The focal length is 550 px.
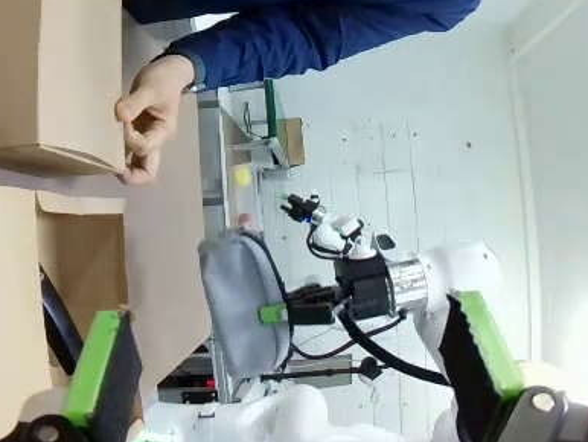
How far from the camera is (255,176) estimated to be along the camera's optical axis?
2.356 m

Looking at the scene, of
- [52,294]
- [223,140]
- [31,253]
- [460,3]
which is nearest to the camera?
[31,253]

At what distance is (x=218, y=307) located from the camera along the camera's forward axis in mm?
742

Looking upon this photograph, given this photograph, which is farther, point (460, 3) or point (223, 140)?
point (223, 140)

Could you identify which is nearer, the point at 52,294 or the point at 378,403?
the point at 52,294

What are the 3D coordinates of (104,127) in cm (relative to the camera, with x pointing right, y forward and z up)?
(-17.3, 47.8, 8.4)

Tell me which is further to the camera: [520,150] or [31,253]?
[520,150]

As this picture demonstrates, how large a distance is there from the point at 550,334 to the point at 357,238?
2890 millimetres

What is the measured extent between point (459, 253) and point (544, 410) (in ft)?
2.334

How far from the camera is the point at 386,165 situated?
358.2cm

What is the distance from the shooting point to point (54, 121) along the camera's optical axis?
0.381 metres

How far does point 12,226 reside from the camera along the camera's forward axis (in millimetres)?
330

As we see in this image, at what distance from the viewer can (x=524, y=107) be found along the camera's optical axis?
3.395 meters

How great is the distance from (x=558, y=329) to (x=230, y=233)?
2912 mm

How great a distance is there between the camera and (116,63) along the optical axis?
20.25 inches

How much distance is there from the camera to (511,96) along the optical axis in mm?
3504

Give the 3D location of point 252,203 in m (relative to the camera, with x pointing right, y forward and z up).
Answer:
(-0.173, 2.289, 0.072)

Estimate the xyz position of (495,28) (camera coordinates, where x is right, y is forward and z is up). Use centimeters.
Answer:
(142.6, 351.9, 131.4)

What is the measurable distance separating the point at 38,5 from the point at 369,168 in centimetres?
330.9

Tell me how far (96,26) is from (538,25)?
10.572 ft

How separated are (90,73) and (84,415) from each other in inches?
16.21

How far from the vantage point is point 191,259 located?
43.07 inches

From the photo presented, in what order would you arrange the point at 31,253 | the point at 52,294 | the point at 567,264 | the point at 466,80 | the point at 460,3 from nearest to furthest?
the point at 31,253, the point at 52,294, the point at 460,3, the point at 567,264, the point at 466,80
